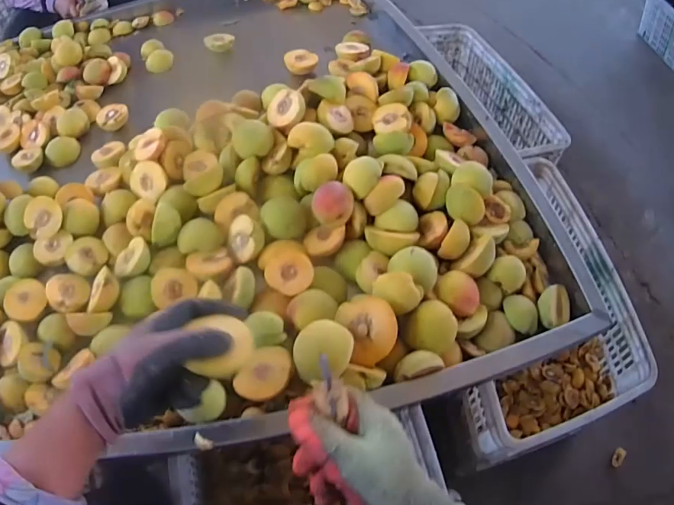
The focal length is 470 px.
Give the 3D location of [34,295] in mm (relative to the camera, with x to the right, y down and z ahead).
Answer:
(-390, 63, 518)

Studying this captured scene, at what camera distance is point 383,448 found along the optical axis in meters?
0.328

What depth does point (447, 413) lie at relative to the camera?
835mm

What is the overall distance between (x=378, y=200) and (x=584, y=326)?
320mm

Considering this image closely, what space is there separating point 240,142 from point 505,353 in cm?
45.1

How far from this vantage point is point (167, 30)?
0.998m

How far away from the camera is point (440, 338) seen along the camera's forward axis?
50.7 cm

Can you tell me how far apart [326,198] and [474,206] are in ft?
0.655

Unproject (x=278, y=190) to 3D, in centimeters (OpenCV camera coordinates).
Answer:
(-8.3, -8.8, 65.7)

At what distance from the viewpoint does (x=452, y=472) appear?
0.859 m

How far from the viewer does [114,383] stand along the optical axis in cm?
31.4

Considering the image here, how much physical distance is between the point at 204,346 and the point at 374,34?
2.847 ft

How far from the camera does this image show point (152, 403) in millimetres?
336

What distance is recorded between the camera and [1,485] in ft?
0.820

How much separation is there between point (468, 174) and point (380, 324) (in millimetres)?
251

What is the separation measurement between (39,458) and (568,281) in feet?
2.066

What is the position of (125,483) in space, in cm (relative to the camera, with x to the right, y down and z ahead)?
(-34.6, 42.4, 70.0)

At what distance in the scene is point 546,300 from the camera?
553 mm

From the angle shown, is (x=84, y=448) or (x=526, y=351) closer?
(x=84, y=448)
